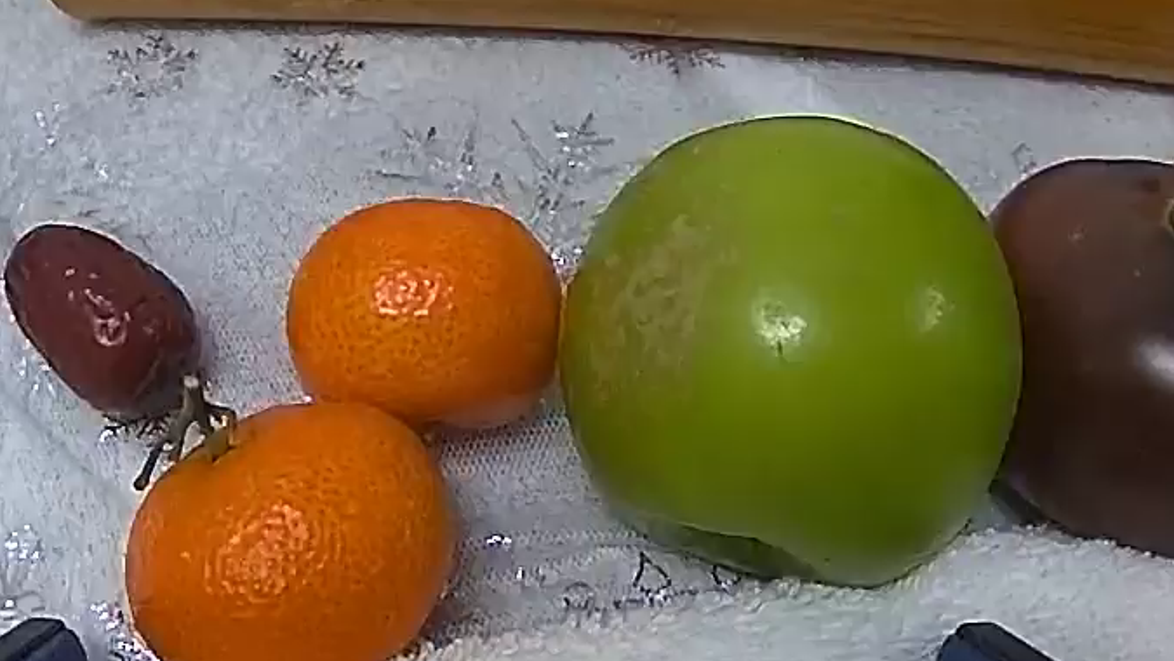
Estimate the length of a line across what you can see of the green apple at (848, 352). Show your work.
Actual size ≈ 5.5 cm
Edge pixels: (564, 316), (1018, 374)
Size in pixels = √((1018 - 564)² + (374 - 316)²) = 458 px
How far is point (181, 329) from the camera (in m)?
0.171
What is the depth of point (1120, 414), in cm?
15.4
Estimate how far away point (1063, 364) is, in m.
0.159
